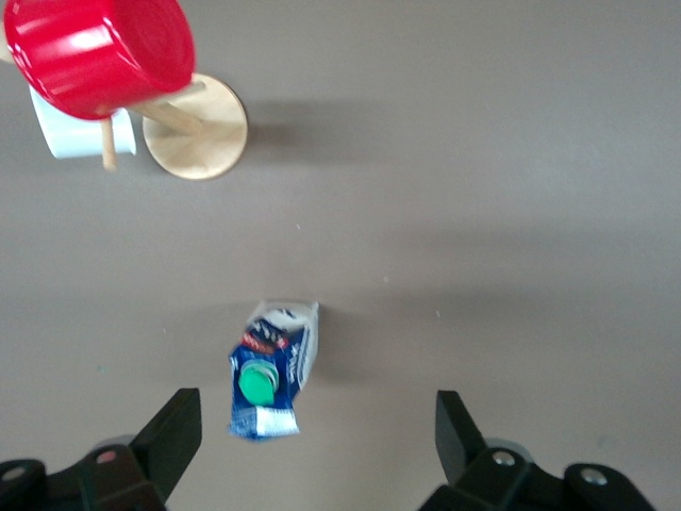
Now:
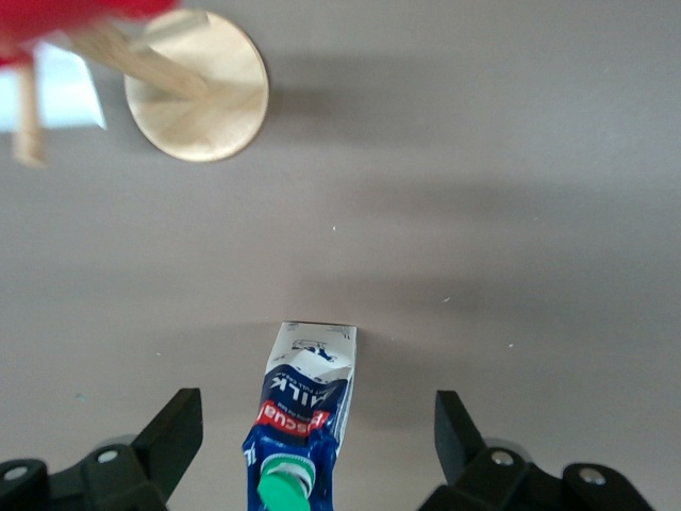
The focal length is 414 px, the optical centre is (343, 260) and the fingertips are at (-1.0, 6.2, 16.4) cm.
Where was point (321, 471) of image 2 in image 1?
[283, 376]
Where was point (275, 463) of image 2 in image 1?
[250, 365]
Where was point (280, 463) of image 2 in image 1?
[253, 365]
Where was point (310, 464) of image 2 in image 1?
[274, 369]
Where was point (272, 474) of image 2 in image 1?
[248, 370]
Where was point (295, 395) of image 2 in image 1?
[266, 335]
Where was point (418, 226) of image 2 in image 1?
[362, 224]
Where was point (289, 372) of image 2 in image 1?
[263, 321]
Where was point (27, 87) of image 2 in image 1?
[109, 133]
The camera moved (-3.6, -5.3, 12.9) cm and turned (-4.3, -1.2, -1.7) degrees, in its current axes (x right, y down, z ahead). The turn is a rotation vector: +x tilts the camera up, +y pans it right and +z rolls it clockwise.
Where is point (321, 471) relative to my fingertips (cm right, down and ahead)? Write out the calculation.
Same point in image 1: (283, 376)
Lens distortion: small
With the camera's turn undone = (283, 376) rotated by (4.3, 1.2, 1.7) degrees = (290, 341)
Parallax in y = 341 - 471 = -130 px
Pixels from centre = 341 - 260 = 81 px
Depth = (focal length * move down - pixels from centre * move ahead) / parallax = (414 * (-5.3) - 81 * 12.9) / (-130) = (-2194.2 - 1044.9) / (-130) = -3239.1 / (-130) = 24.9 cm
Right of the camera: about -1.3 cm
Down from the camera: about 12.9 cm
From the fingertips = (right, down, depth) - fingertips = (-1.3, 12.9, 24.9) - (-1.0, 6.2, 16.4) = (-0.3, 6.7, 8.5) cm
Between the fingers? no
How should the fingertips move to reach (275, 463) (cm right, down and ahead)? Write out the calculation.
Same point in image 1: (250, 365)
Lens distortion: small
With the camera's turn undone = (250, 365) rotated by (4.3, 1.2, 1.7) degrees = (258, 329)
Parallax in y = 329 - 463 = -134 px
Pixels from centre = 329 - 260 = 69 px
Depth = (focal length * move down - pixels from centre * move ahead) / parallax = (414 * (-5.3) - 69 * 12.9) / (-134) = (-2194.2 - 890.1) / (-134) = -3084.3 / (-134) = 23.0 cm
Right of the camera: about -3.9 cm
Down from the camera: about 11.4 cm
From the fingertips = (right, down, depth) - fingertips = (-3.9, 11.4, 23.0) - (-1.0, 6.2, 16.4) = (-2.9, 5.2, 6.6) cm
Between the fingers? no
